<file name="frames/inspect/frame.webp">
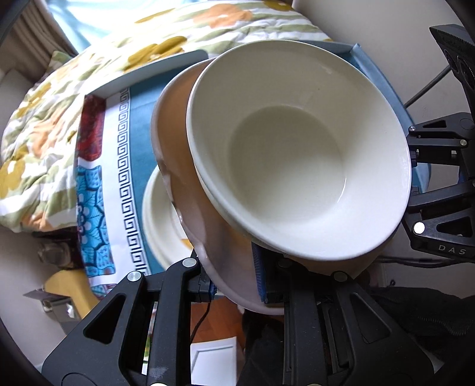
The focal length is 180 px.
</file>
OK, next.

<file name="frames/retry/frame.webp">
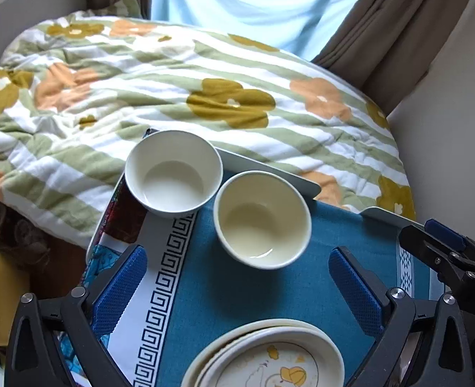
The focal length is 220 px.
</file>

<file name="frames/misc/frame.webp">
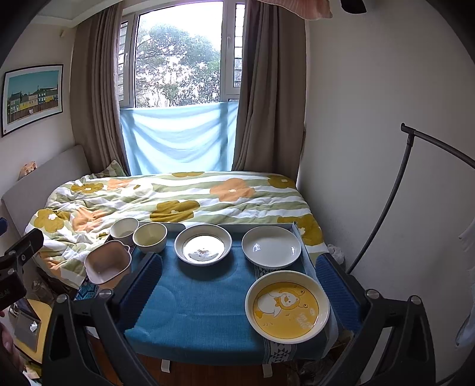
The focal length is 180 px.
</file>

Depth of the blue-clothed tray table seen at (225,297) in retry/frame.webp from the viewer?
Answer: 27.1 cm
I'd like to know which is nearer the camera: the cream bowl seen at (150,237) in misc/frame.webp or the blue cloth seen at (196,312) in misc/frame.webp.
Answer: The blue cloth
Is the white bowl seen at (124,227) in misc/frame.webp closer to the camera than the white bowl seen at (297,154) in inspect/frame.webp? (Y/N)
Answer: N
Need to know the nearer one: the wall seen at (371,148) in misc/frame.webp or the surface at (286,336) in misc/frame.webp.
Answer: The surface at (286,336) in misc/frame.webp
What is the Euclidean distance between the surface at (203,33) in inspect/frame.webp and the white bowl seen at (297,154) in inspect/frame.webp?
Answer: 92.6 cm
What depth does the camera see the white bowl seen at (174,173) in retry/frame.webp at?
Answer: 30.2 cm
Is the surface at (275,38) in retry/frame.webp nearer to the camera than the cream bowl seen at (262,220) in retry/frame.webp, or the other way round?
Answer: The cream bowl seen at (262,220) in retry/frame.webp
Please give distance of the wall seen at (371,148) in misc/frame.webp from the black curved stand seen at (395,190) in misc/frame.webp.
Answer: 42.4 cm
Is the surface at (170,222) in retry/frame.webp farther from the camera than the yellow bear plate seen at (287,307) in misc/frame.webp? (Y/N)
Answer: N
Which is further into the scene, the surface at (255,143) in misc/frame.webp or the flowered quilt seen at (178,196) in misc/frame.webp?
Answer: The surface at (255,143) in misc/frame.webp
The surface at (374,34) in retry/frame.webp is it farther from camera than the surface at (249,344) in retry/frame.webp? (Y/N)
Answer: Y
